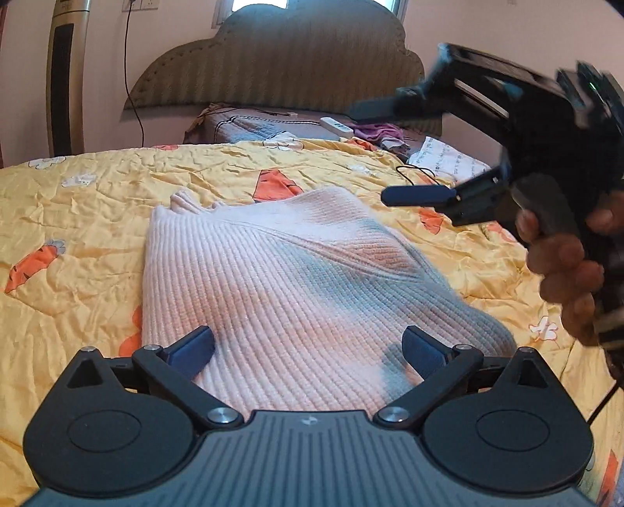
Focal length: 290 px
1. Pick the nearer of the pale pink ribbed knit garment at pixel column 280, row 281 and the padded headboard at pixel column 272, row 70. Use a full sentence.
In this photo, of the pale pink ribbed knit garment at pixel column 280, row 281 and the padded headboard at pixel column 272, row 70, the one closer to the camera is the pale pink ribbed knit garment.
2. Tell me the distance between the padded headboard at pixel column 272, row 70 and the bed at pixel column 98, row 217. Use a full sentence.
distance from the padded headboard at pixel column 272, row 70 to the bed at pixel column 98, row 217 is roughly 119 centimetres
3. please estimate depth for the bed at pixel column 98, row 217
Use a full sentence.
In camera coordinates, the bed at pixel column 98, row 217 has a depth of 29 centimetres.
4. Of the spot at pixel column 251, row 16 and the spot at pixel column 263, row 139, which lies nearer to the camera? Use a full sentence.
Of the spot at pixel column 251, row 16 and the spot at pixel column 263, row 139, the shallower in depth is the spot at pixel column 263, row 139.
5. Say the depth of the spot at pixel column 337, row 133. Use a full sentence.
In camera coordinates, the spot at pixel column 337, row 133 has a depth of 102 centimetres.
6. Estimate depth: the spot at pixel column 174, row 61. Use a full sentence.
The distance between the lens and the spot at pixel column 174, row 61 is 92 centimetres.
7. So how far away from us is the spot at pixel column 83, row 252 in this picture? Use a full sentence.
The spot at pixel column 83, row 252 has a depth from the camera of 23 centimetres.
